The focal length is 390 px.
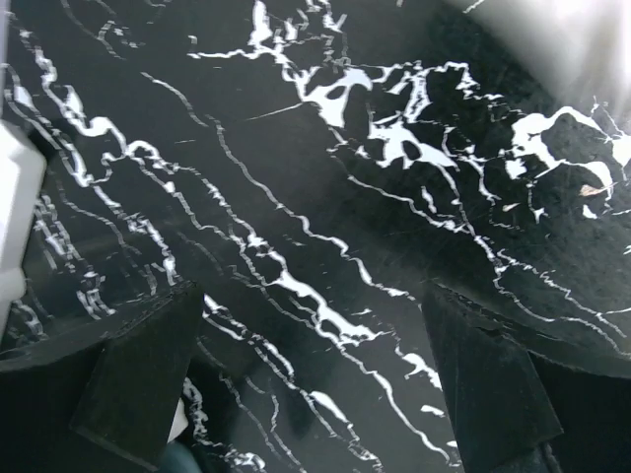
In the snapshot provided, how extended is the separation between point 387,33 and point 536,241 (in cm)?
10.3

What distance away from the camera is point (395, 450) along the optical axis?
221 millimetres

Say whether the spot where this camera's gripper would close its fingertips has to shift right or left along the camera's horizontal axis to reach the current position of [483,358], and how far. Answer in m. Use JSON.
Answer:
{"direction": "right", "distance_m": 0.045}

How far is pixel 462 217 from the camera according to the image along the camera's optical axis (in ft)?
0.54

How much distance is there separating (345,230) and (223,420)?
0.637 feet

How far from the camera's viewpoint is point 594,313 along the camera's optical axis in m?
0.15

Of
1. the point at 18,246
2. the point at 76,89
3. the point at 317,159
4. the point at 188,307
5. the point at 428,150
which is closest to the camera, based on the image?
the point at 188,307

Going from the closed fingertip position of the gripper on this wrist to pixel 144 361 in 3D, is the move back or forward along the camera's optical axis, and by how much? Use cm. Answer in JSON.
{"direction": "back", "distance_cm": 5.0}

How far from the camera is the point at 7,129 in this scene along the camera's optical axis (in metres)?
0.27

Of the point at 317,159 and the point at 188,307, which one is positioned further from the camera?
the point at 317,159

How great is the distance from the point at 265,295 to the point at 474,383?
148 mm

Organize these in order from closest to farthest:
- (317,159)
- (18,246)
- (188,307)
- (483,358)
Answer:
(483,358) → (188,307) → (317,159) → (18,246)

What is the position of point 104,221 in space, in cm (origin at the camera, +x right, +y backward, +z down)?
(-15.9, -28.6, -1.4)

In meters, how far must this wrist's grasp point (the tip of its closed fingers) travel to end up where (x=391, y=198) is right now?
0.06

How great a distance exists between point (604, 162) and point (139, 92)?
0.779 feet

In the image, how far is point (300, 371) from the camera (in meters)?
0.24

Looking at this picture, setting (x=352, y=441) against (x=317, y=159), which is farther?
(x=352, y=441)

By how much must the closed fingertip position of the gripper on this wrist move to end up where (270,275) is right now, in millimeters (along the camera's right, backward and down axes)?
(-25, -75, 1)

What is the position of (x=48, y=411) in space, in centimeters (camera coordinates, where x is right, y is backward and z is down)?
(-4.4, -6.3, 2.8)

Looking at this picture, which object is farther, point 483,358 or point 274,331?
point 274,331

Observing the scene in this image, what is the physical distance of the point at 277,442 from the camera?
26.9 cm

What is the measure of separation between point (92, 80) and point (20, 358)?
0.764 feet

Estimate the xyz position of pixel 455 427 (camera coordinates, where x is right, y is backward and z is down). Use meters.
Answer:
(0.043, -0.117, 0.057)

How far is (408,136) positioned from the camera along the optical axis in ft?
0.54

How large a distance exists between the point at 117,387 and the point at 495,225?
0.14m

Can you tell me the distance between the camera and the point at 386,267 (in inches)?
7.38

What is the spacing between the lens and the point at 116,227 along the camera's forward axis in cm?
28.1
